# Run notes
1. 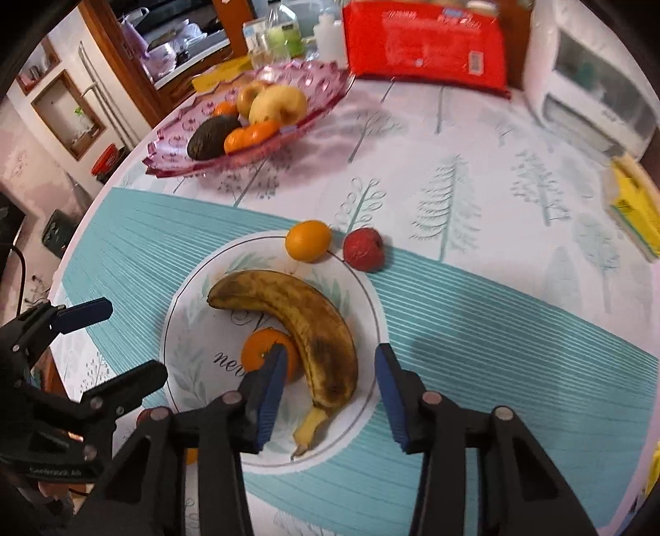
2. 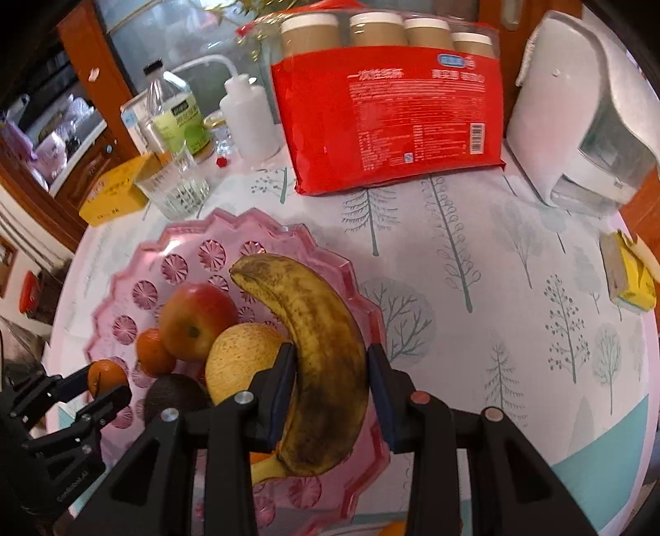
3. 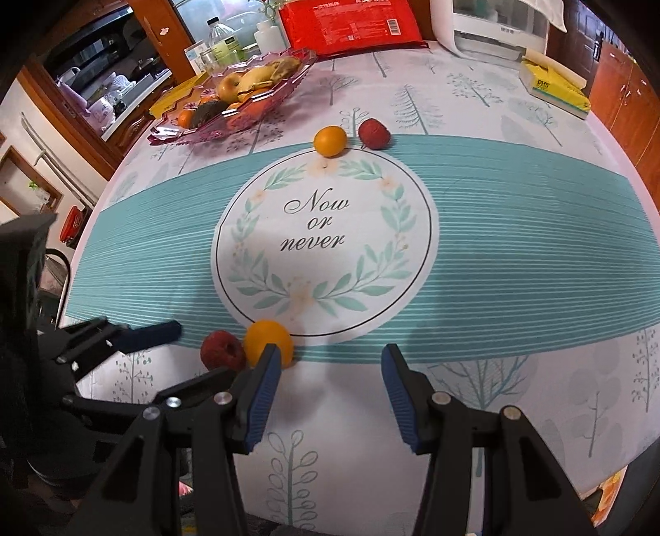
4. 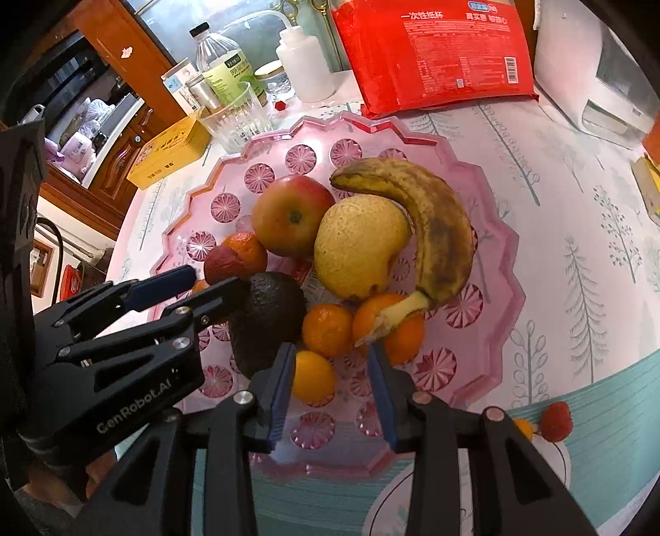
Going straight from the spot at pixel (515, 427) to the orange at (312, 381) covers 11.8 cm.
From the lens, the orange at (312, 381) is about 14.9 cm away.
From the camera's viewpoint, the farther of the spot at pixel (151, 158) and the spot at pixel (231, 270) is the spot at pixel (151, 158).
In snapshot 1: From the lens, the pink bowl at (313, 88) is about 27.2 cm away.
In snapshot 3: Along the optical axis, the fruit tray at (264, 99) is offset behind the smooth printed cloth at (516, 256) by 5.1 cm.
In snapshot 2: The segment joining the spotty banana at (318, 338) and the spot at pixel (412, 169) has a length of 22.4 cm.
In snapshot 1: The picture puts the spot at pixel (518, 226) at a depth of 18.9 cm.
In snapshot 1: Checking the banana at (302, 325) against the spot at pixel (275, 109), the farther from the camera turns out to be the spot at pixel (275, 109).
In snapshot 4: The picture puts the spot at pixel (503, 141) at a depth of 21.3 cm.
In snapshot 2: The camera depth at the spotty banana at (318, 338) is 11.5 cm.
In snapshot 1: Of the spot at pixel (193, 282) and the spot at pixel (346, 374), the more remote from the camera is the spot at pixel (193, 282).
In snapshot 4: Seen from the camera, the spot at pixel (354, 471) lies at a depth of 10.3 cm.
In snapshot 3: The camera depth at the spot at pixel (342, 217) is 20.5 cm.
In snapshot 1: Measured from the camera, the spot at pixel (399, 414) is 7.7 cm away.
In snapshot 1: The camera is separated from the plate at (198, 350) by 19.1 cm.
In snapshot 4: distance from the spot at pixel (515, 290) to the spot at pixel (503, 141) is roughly 23.0 cm
